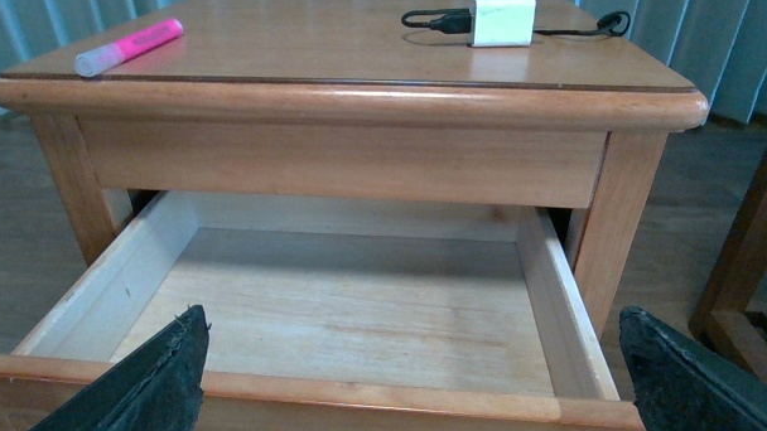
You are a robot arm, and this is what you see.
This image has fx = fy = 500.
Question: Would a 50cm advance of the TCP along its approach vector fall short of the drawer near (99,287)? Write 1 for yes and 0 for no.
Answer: 0

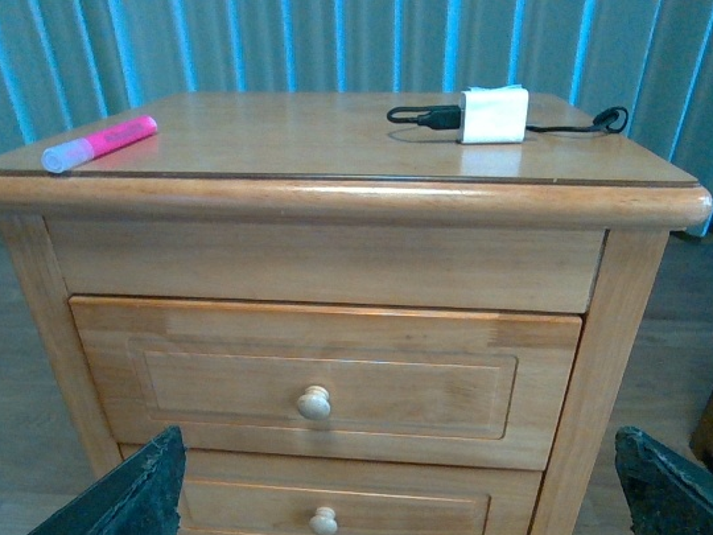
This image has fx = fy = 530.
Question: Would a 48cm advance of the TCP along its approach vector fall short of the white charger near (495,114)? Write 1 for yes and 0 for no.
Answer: 0

